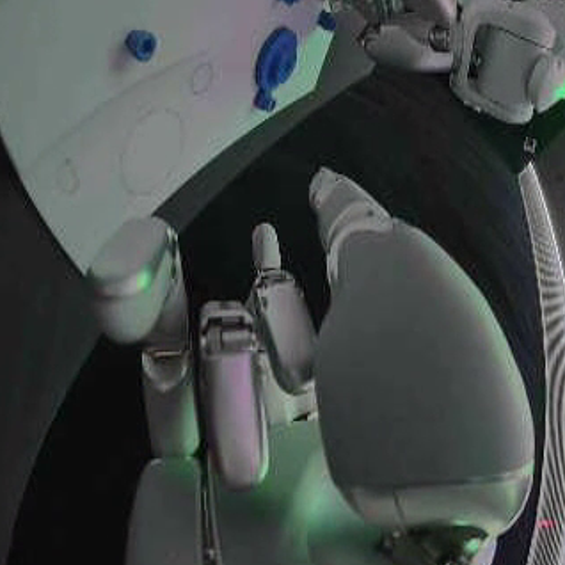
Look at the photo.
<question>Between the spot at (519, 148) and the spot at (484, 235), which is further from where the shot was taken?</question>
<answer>The spot at (519, 148)</answer>
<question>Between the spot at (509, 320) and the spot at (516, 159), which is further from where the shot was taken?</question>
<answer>The spot at (516, 159)</answer>
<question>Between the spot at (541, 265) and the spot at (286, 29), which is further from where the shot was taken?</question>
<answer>The spot at (541, 265)</answer>
